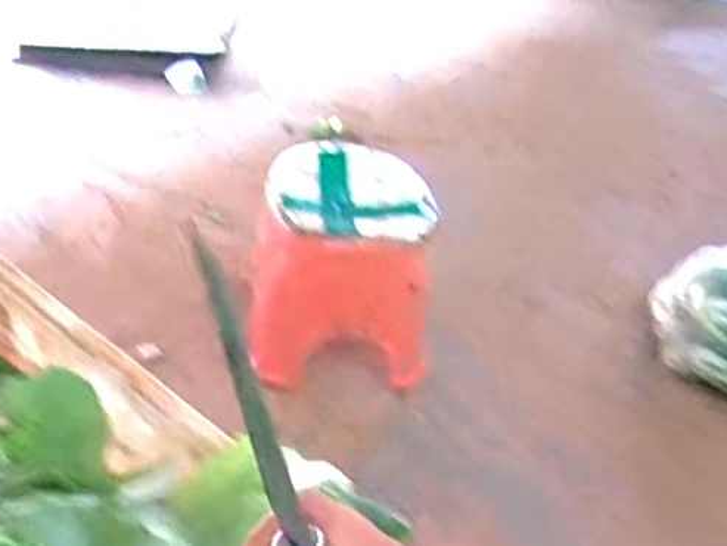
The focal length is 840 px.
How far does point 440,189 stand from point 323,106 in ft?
1.396

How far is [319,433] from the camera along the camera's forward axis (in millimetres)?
1129

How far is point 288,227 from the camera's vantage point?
110.0 centimetres

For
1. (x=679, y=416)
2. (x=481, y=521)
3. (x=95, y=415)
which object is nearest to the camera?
(x=95, y=415)

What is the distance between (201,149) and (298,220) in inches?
27.75

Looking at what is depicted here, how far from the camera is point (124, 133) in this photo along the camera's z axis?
6.659 ft

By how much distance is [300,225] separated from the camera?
3.649 ft

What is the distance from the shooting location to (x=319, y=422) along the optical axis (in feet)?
3.709

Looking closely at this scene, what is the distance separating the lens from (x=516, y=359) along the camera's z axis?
1.363 meters

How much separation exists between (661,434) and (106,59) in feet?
4.771

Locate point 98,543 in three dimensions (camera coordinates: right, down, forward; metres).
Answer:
(-0.169, 0.173, 0.534)

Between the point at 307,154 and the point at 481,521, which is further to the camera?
the point at 307,154

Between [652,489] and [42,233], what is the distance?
1026 mm

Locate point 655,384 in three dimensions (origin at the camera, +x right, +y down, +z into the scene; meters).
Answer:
(0.433, 0.165, 1.261)

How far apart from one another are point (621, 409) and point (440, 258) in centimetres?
37.1

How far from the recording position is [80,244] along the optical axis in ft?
4.720

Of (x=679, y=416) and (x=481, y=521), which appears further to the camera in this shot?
(x=679, y=416)

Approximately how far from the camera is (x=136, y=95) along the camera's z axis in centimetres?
199.0

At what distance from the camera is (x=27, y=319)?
2.337ft

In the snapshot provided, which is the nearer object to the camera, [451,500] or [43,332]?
[43,332]

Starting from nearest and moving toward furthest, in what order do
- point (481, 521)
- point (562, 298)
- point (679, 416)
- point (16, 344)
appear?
point (16, 344) → point (481, 521) → point (679, 416) → point (562, 298)

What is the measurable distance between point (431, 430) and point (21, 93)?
143.3cm

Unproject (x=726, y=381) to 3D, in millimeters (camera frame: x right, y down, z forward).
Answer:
(530, 158, 1245)
